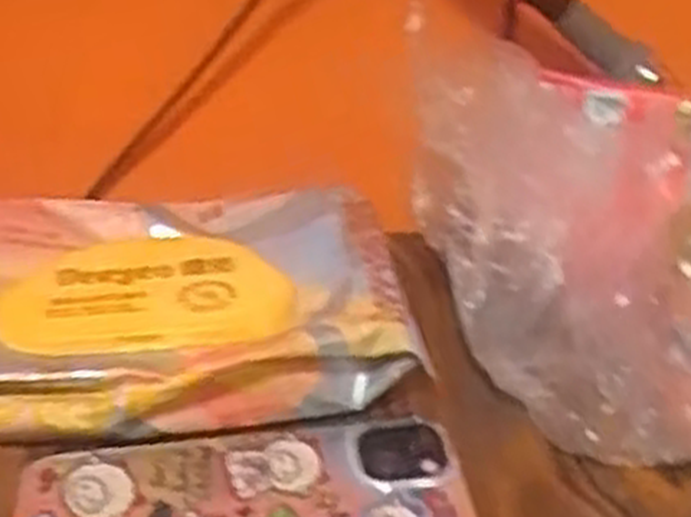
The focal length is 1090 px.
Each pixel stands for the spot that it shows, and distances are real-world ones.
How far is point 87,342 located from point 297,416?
8.5 centimetres

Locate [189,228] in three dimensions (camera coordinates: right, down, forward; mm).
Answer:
(-70, -14, 495)

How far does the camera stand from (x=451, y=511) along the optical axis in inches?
14.49

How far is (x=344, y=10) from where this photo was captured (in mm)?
521

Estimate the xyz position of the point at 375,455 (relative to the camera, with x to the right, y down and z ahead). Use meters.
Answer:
(0.011, 0.070, 0.390)

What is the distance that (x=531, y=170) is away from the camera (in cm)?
41.9

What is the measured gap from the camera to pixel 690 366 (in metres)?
0.37

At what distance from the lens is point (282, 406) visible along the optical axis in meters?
0.41

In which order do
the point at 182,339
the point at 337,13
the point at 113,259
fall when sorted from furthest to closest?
1. the point at 337,13
2. the point at 113,259
3. the point at 182,339

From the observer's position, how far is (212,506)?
0.37 metres

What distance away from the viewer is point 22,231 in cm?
47.5

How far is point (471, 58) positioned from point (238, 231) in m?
0.14

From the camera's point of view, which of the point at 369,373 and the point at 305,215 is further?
the point at 305,215

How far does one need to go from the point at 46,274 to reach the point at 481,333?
0.18 m

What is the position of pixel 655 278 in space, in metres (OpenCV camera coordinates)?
(0.111, 0.007, 0.384)

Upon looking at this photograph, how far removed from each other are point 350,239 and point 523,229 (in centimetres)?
7.7

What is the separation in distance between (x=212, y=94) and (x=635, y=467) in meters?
0.26

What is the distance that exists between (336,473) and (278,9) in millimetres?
216

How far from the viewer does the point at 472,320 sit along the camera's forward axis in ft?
1.40

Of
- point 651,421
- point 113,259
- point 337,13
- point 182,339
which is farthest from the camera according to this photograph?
point 337,13

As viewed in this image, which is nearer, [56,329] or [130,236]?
[56,329]

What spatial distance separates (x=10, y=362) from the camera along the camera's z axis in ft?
1.34

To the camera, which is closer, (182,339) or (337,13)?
(182,339)
